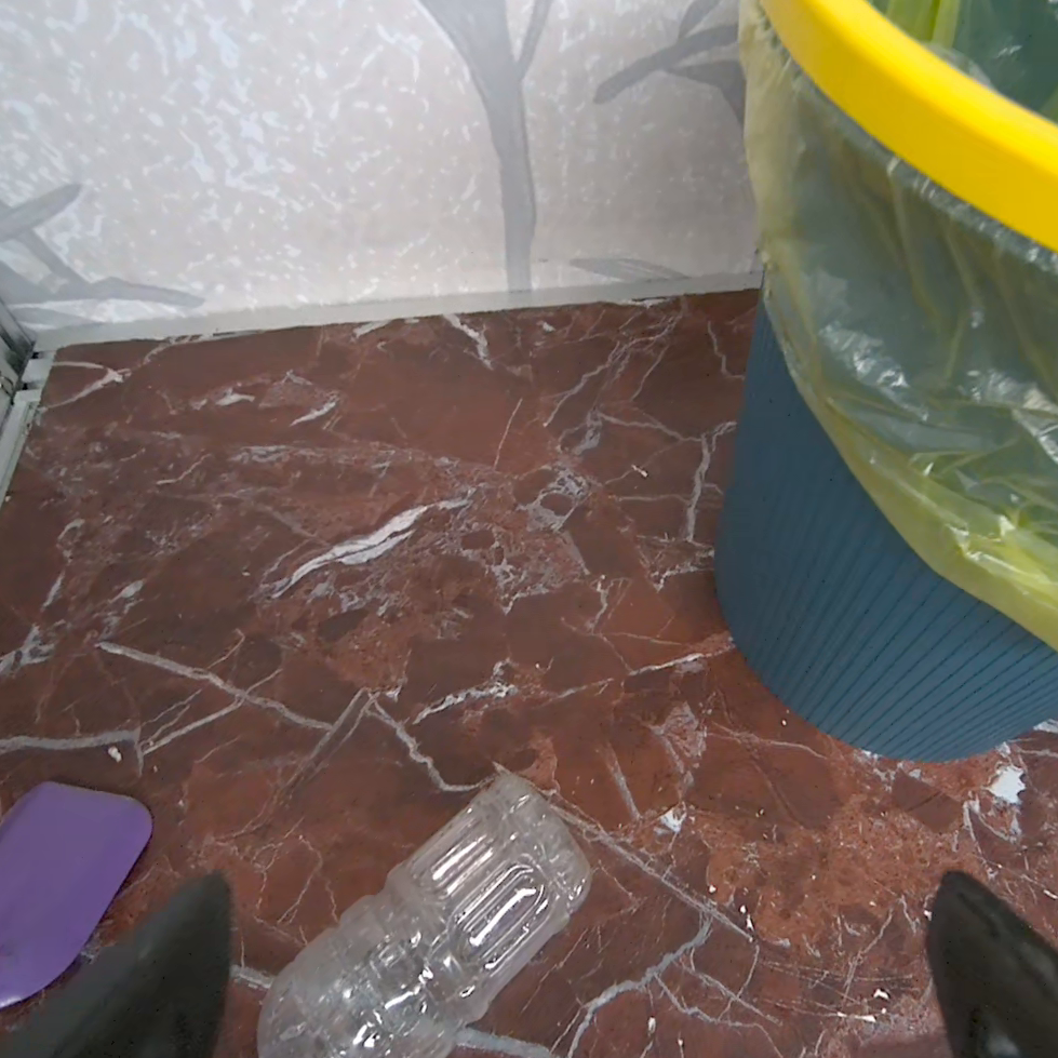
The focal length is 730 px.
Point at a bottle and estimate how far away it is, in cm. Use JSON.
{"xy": [400, 976], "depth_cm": 26.4}
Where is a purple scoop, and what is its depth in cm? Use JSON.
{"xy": [11, 931], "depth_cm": 29.8}
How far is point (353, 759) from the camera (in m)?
0.364
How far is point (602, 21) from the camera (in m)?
0.453
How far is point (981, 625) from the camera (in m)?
0.252
